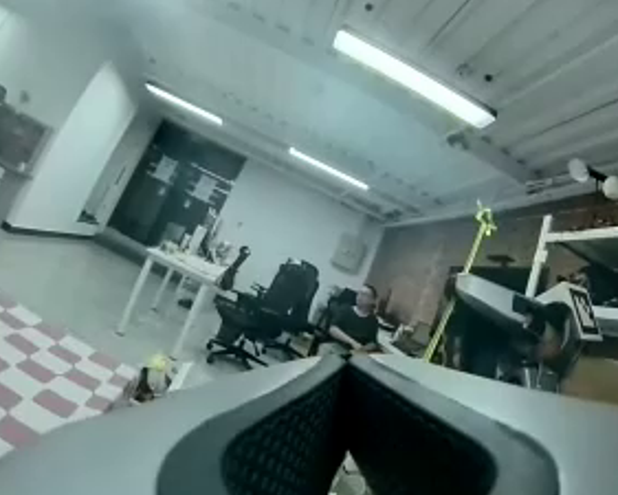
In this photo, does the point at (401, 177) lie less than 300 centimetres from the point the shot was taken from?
no

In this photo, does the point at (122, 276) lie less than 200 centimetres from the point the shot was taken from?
no

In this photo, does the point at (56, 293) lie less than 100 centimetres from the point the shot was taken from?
no

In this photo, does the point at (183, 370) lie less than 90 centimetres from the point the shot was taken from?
no

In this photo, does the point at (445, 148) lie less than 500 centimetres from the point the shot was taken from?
yes

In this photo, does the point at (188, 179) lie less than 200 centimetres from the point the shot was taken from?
no

